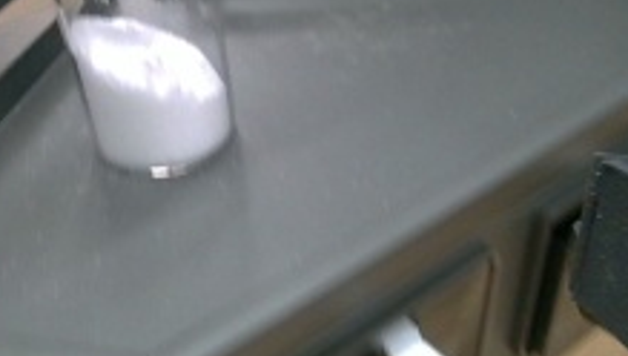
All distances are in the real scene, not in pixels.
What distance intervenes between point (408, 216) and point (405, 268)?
0.047 feet

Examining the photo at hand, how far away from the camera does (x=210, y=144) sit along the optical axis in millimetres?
219

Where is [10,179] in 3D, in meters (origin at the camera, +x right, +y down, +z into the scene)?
(-0.112, 0.001, 0.216)

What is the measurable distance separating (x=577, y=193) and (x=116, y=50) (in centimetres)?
15.7

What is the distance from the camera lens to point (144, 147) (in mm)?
210

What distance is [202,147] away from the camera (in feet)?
0.71

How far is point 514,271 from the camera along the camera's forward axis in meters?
0.22

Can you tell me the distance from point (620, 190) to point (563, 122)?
11.6 cm

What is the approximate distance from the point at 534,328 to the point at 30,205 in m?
0.19

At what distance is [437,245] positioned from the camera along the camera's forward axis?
182mm

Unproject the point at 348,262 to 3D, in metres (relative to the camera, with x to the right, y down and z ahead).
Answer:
(0.008, 0.021, 0.162)

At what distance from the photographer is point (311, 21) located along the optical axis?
30.3cm

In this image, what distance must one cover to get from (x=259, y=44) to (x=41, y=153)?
0.11 meters

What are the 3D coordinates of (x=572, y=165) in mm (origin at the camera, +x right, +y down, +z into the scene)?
(79, -5, 212)

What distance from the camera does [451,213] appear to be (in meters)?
0.18

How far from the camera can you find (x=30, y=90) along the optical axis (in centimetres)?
25.5

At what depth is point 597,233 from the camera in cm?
9.7
